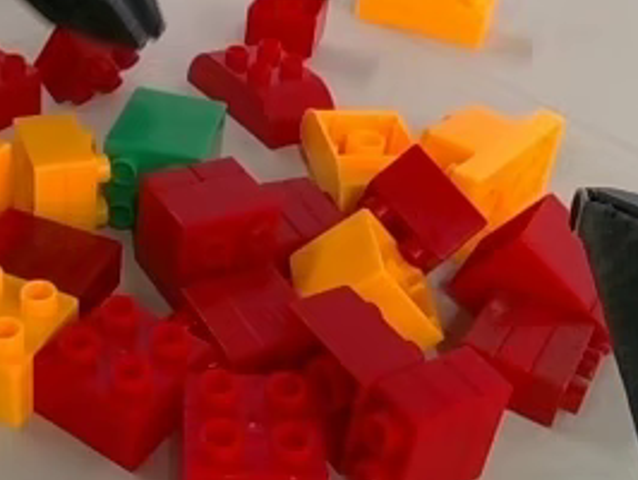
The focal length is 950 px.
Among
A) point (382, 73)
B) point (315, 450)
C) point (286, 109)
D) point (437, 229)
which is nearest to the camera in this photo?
point (315, 450)

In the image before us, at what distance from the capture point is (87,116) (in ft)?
1.13

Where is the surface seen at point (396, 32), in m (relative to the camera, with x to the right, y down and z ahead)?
(0.037, -0.099, 0.451)

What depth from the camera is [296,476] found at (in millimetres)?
204

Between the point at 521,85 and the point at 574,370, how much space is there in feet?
0.65

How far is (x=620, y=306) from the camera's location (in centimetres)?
9.8

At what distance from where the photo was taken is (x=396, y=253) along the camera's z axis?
0.27 metres

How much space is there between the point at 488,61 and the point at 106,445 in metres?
0.28

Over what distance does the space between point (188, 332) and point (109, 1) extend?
4.14 inches

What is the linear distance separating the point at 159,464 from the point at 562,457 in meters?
0.10

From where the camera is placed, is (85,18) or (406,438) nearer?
(406,438)

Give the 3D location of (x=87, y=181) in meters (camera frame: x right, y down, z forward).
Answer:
(-0.069, -0.018, 0.277)

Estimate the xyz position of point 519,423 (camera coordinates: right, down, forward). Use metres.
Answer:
(0.050, 0.046, 0.252)

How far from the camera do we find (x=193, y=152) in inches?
11.19

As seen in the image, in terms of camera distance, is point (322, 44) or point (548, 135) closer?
point (548, 135)

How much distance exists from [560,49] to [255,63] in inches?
6.94

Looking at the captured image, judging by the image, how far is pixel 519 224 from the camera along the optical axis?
278 mm

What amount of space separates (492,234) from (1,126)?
0.17 metres

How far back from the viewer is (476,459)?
229 mm

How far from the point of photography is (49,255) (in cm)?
25.4

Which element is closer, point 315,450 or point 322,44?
point 315,450

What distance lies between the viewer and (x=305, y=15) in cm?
40.2

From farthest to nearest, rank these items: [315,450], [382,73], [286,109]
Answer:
[382,73] → [286,109] → [315,450]
